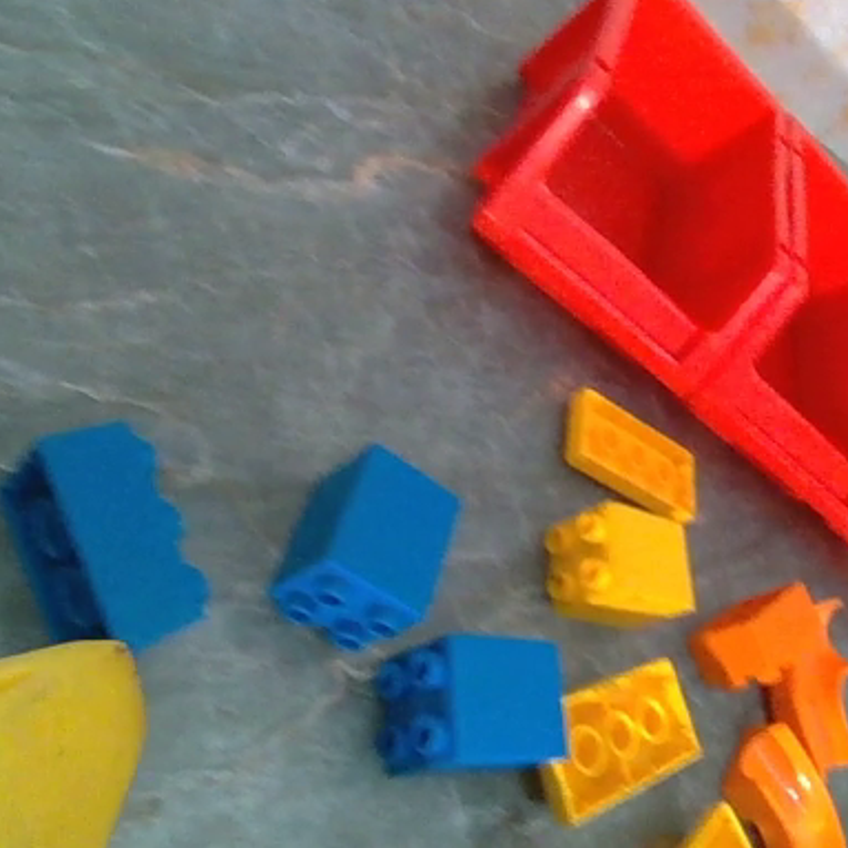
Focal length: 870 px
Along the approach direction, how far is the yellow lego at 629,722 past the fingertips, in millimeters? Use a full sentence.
The yellow lego at 629,722 lies ahead of the gripper tips, along the gripper axis, by 126mm.
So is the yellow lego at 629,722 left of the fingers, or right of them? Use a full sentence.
To line up with the yellow lego at 629,722, the gripper must shift right.
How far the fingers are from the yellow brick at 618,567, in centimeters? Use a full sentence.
Measured from the fingertips, the yellow brick at 618,567 is 19.6cm away.
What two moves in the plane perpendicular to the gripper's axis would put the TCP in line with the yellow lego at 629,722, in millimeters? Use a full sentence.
Aligning the claw with the yellow lego at 629,722 in the tool frame takes 21mm right and 149mm down.
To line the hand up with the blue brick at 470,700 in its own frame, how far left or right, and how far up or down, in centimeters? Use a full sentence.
The alignment correction needed for the blue brick at 470,700 in the gripper's frame is 2.3cm left and 10.4cm down.
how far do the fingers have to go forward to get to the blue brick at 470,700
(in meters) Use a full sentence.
Along the tool axis, the blue brick at 470,700 sits beyond the tool tip by 0.093m.
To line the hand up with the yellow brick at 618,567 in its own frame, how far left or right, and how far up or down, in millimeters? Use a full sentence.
Aligning the claw with the yellow brick at 618,567 in the gripper's own frame takes 18mm right and 114mm down.
